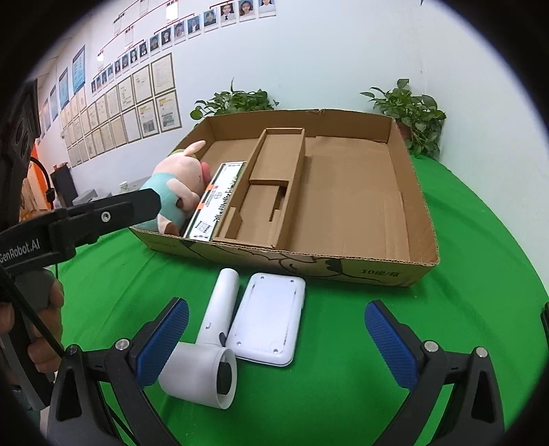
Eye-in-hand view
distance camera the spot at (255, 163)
Roughly 33.9cm
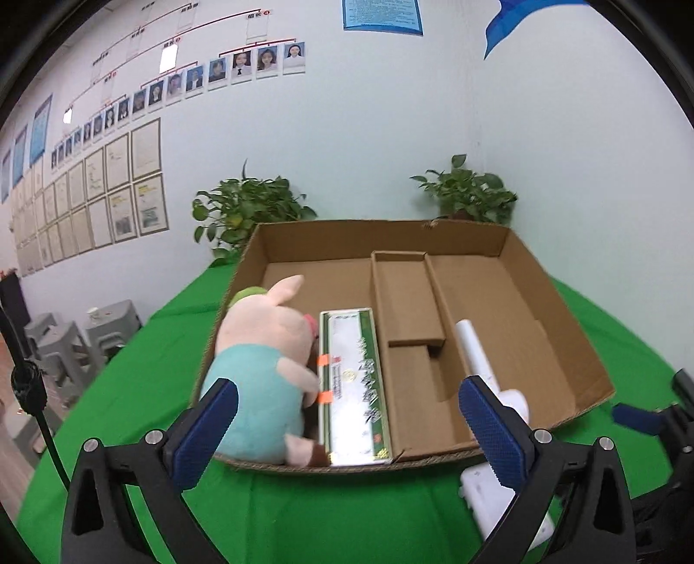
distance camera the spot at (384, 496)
Roughly 19.1cm
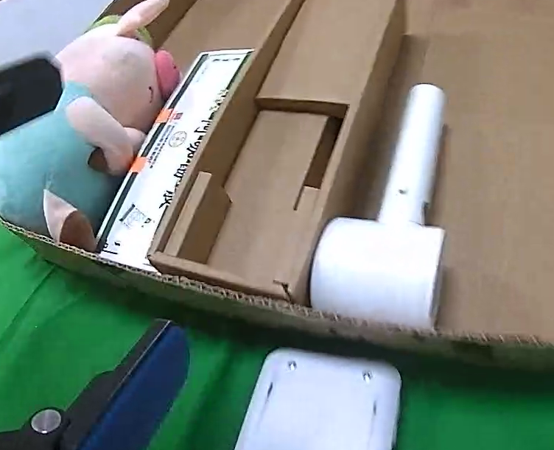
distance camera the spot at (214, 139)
Roughly 25.1cm
